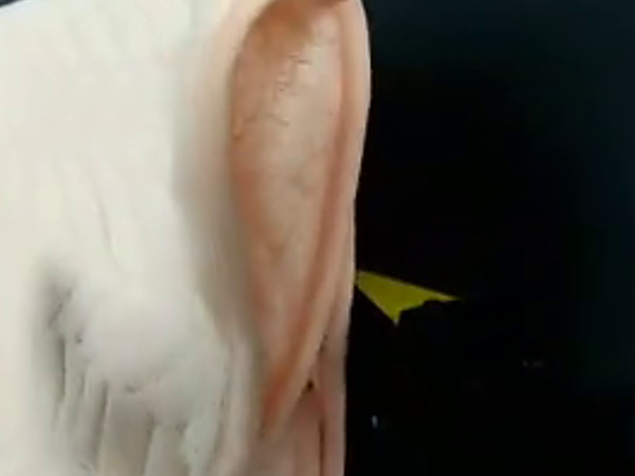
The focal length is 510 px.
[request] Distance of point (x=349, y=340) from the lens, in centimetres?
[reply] Approx. 10.1 cm.
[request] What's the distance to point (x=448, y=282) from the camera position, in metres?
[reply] Approx. 0.103 m.
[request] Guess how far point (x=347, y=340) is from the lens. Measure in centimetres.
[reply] Approx. 10.1 cm.
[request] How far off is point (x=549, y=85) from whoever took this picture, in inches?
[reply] Approx. 3.4 in.
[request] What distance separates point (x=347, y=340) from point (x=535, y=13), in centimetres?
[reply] Approx. 7.2 cm.
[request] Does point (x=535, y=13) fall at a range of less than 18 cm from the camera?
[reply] Yes.
